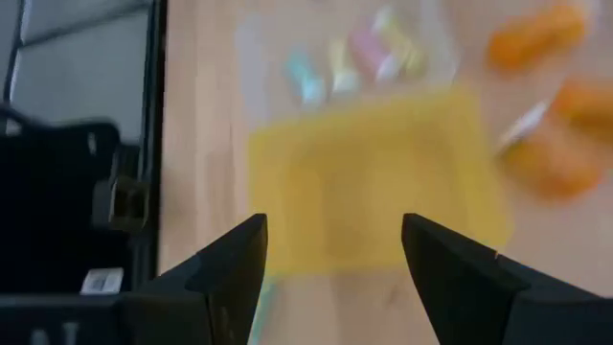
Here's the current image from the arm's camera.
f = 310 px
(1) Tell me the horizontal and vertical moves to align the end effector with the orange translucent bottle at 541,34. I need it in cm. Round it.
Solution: Right: 19 cm and up: 8 cm
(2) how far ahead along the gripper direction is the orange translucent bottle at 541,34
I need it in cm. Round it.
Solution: About 19 cm
